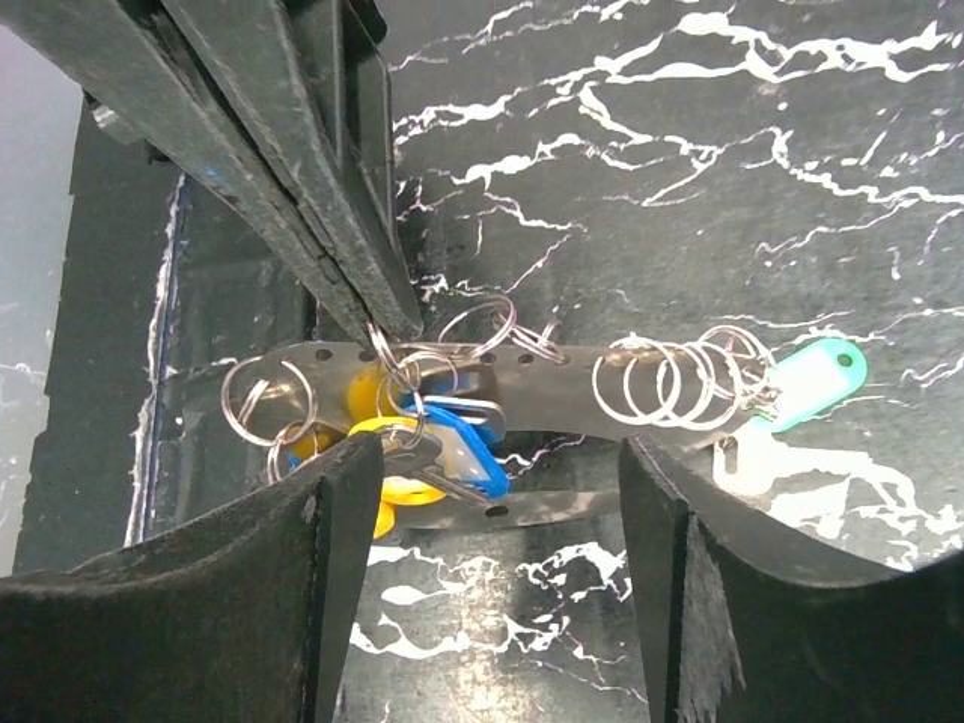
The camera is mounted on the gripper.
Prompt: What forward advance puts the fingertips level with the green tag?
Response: 6.5 centimeters

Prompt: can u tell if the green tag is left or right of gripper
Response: right

